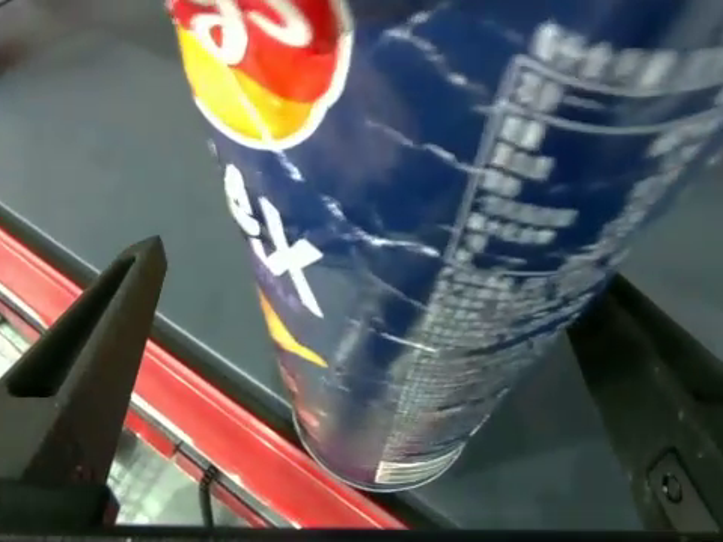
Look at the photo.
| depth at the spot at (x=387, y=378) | 3 inches. |
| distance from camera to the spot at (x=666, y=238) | 9 inches. |
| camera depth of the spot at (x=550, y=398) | 8 inches. |
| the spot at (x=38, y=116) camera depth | 12 inches. |
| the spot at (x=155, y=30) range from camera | 14 inches. |
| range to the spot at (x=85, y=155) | 11 inches. |
